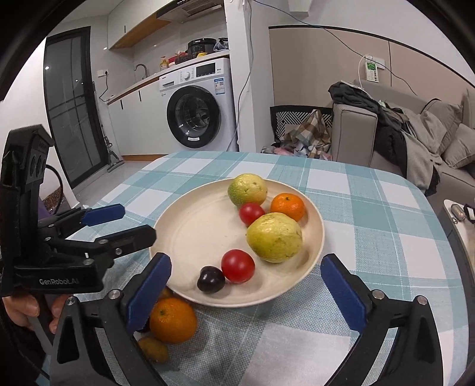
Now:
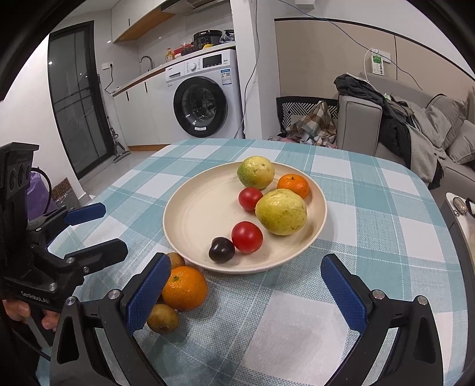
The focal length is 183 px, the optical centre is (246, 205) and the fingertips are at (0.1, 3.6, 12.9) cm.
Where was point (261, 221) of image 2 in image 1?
[253, 248]
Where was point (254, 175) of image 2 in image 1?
[245, 195]
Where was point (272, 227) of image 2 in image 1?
[264, 255]
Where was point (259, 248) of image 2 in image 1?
[250, 277]
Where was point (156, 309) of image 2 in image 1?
[144, 343]
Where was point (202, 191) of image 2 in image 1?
[191, 211]
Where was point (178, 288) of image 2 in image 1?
[166, 321]
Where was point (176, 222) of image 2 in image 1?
[164, 247]
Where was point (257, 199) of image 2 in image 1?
[248, 222]
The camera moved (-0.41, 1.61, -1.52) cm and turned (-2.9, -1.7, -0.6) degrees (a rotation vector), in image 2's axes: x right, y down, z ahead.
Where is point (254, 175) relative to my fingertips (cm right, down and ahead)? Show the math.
Match in image 1: (245, 195)
Lens distortion: small
With the camera's turn undone = (245, 195) rotated by (2.9, 1.7, 0.6) degrees = (251, 186)
Disparity in y = 186 - 175 = 11 px
Pixels from centre = 186 - 205 = -19 px
Depth = (focal length · move down - pixels from centre · move ahead) / disparity = (183 · 1.61 - (-19) · (-1.52)) / 11 = (294.63 - 28.88) / 11 = 265.75 / 11 = 24.2 cm
Right of the camera = (x - centre x) · depth / focal length = (254 - 246) · 24.2 / 183 = 1.1 cm
Down from the camera = (y - centre y) · depth / focal length = (175 - 205) · 24.2 / 183 = -4.0 cm
Offset = (right, down, depth) - fingertips = (1.1, -4.0, 24.2) - (0.1, 3.6, 12.9) = (1.0, -7.6, 11.3) cm
Would closing now pinch that exact spot? no
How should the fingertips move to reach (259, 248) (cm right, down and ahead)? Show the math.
Match in image 1: (250, 277)
Lens distortion: too large to triangulate
Depth ≈ 18.6 cm
Right of the camera = (x - centre x) · depth / focal length = (259 - 246) · 18.6 / 183 = 1.3 cm
Down from the camera = (y - centre y) · depth / focal length = (248 - 205) · 18.6 / 183 = 4.4 cm
Offset = (right, down, depth) - fingertips = (1.3, 4.4, 18.6) - (0.1, 3.6, 12.9) = (1.2, 0.8, 5.7) cm
Would closing now pinch that exact spot? no
